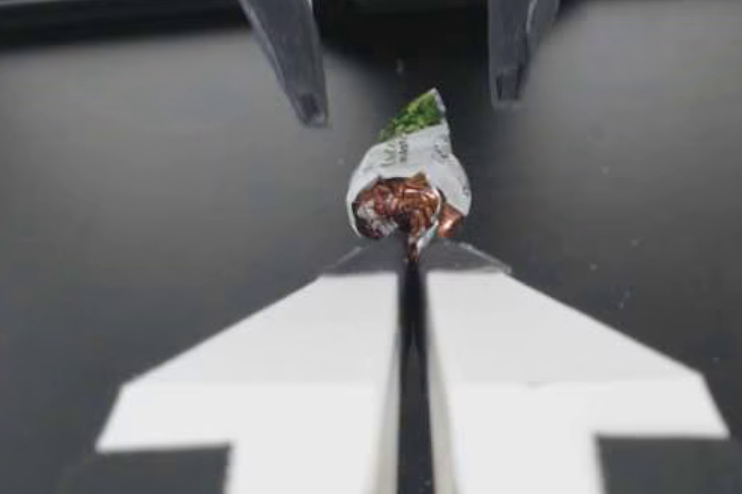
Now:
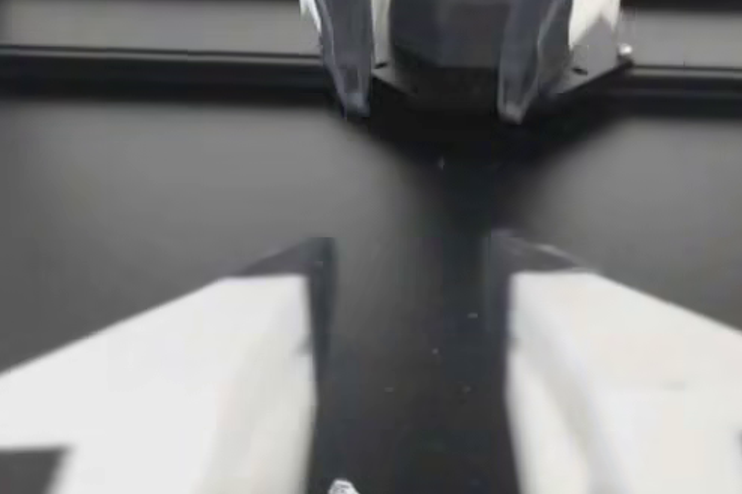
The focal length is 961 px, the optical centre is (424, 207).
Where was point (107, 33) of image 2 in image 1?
out of view
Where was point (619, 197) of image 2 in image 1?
[585, 80]
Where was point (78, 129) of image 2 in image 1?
[25, 80]
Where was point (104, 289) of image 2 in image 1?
[68, 241]
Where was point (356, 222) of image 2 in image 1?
[318, 140]
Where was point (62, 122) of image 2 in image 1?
[7, 75]
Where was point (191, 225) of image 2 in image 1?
[150, 165]
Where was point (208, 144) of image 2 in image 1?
[159, 79]
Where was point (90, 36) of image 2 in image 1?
out of view
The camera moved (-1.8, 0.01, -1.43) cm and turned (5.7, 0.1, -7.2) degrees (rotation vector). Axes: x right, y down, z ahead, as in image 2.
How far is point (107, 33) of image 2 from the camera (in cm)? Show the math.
Match in image 1: out of view, so can't triangulate
Estimated depth ~ 70.3 cm
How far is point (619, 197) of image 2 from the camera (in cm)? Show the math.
Match in image 1: (585, 80)
Lens distortion: small
Without the rotation = (585, 80) rotated by (-5.7, -0.1, 7.2) degrees = (591, 197)
Disparity in x = 591 - 619 = -28 px
Pixels from centre = 591 - 424 = 167 px
Depth = (focal length * move right - pixels from centre * move ahead) / disparity = (961 * (-1.8) - 167 * (-1.43)) / (-28) = (-1729.8 - (-238.81)) / (-28) = -1490.99 / (-28) = 53.2 cm
